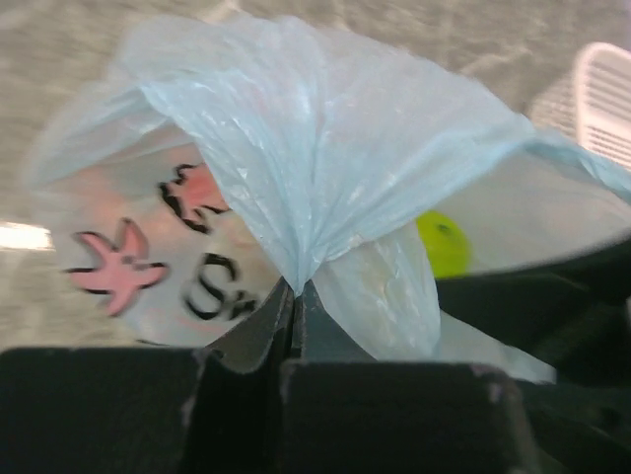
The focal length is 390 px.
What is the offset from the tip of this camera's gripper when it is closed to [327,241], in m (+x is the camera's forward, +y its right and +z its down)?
(0.002, 0.011, -0.017)

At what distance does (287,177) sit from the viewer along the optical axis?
0.508 ft

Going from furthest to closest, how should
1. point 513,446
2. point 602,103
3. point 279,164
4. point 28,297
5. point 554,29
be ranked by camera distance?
1. point 554,29
2. point 602,103
3. point 28,297
4. point 279,164
5. point 513,446

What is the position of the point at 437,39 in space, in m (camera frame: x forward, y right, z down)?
(0.454, 0.146, -0.236)

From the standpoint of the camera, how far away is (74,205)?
0.879 feet

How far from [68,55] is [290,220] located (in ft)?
0.830

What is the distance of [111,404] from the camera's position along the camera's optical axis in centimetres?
3.1

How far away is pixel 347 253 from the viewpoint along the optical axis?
16.5 centimetres

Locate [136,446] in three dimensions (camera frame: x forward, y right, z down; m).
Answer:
(0.029, -0.014, 0.016)

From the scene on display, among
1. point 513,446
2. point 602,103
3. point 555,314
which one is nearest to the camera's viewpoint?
point 513,446

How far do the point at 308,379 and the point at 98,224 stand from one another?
0.281 meters

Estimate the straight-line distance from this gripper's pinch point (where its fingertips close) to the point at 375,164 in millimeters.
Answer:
59

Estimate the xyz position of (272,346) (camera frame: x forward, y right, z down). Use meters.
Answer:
(0.081, -0.009, 0.022)

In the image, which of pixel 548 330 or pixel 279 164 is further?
pixel 548 330

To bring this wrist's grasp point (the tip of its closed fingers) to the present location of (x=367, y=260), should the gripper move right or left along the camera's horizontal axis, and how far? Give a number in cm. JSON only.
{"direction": "right", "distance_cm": 2.9}

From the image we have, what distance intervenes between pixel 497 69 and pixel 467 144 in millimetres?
414

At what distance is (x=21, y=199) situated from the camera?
0.839ft

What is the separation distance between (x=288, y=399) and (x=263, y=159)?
134mm

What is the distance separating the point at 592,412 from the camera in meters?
0.114

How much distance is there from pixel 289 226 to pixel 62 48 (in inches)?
10.19

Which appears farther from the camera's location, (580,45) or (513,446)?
(580,45)

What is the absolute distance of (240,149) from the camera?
0.157 metres

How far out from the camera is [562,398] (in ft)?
0.398

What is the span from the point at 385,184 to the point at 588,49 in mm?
432

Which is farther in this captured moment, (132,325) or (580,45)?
(580,45)

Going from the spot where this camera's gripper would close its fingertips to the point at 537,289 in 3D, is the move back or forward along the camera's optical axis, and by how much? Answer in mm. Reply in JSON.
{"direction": "forward", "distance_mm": 29}

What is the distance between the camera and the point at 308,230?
14.7cm
